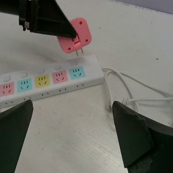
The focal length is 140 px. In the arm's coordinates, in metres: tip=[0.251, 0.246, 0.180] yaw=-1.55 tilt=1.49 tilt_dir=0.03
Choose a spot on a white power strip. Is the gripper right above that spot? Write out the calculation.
White power strip: pixel (35, 87)
Spot straight below the gripper: (80, 142)
Gap right in the image ≈ -0.103 m
Gap up in the image ≈ 0.115 m
Image right, in the arm's axes = (cos(yaw), sin(yaw)) = (cos(-1.55), sin(-1.55)) = (0.021, -1.000)
Image up, in the arm's axes = (-sin(yaw), cos(yaw)) = (1.000, 0.021)
Move = gap right * image right + gap up * image up = -0.103 * (0.021, -1.000) + 0.115 * (1.000, 0.021) = (0.113, 0.105) m
Goal = tip + move = (0.251, 0.246) + (0.113, 0.105) = (0.364, 0.351) m
Length of the move = sqrt(0.113^2 + 0.105^2) = 0.154 m
Lined up (within 0.02 m)? 0.154 >= 0.02, so no
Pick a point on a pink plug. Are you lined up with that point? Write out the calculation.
Pink plug: pixel (84, 31)
Spot straight below the gripper: (80, 142)
Gap right in the image ≈ 0.015 m
Gap up in the image ≈ 0.180 m
Image right, in the arm's axes = (cos(yaw), sin(yaw)) = (cos(-1.55), sin(-1.55)) = (0.021, -1.000)
Image up, in the arm's axes = (-sin(yaw), cos(yaw)) = (1.000, 0.021)
Move = gap right * image right + gap up * image up = 0.015 * (0.021, -1.000) + 0.180 * (1.000, 0.021) = (0.180, -0.011) m
Goal = tip + move = (0.251, 0.246) + (0.180, -0.011) = (0.431, 0.235) m
Length of the move = sqrt(0.180^2 + (-0.011)^2) = 0.180 m
Lined up (within 0.02 m)? 0.180 >= 0.02, so no
